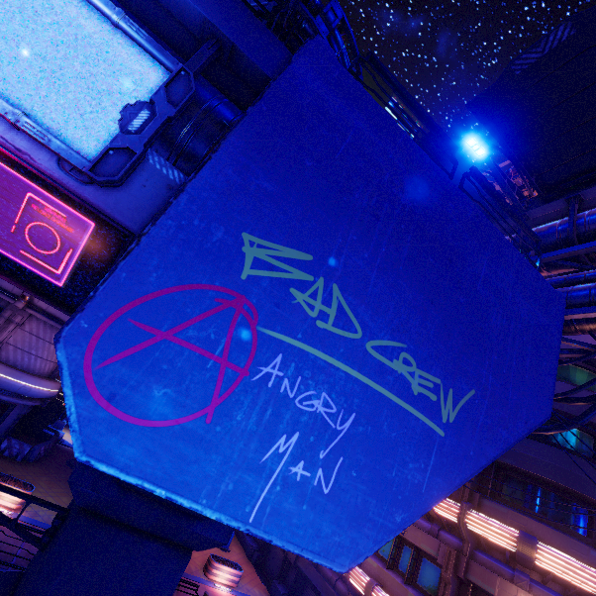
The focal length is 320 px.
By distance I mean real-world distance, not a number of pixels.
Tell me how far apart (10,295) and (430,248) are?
23199 mm

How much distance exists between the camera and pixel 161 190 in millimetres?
3640

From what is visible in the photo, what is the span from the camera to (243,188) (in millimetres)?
3811

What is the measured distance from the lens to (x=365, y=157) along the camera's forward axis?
4.87 metres

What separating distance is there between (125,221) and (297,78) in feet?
10.4

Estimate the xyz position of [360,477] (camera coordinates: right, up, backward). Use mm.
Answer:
(769, -2197, -3920)

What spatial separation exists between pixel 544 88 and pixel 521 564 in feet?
53.5

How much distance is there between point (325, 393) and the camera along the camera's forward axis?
3.88m

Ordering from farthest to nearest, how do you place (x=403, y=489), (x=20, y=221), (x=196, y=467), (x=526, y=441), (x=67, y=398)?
1. (x=526, y=441)
2. (x=403, y=489)
3. (x=20, y=221)
4. (x=196, y=467)
5. (x=67, y=398)

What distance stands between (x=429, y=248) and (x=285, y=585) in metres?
24.4

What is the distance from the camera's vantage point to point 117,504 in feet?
16.9

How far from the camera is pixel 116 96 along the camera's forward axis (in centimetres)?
321

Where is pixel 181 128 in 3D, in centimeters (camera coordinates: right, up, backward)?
(-153, 223, -411)

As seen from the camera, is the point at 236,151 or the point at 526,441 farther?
the point at 526,441

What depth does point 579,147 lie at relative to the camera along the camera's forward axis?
927 cm

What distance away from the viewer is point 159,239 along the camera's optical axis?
327 centimetres

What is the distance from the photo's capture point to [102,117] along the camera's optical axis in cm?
316

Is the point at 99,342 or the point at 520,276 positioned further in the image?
the point at 520,276

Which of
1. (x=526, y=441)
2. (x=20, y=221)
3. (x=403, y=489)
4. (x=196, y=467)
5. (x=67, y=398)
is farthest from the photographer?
(x=526, y=441)

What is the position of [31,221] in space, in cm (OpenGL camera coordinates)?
(-293, 84, -344)

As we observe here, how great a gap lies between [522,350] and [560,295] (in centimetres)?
213

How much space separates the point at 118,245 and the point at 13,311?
21.2 meters

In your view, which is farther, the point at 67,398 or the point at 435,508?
the point at 435,508
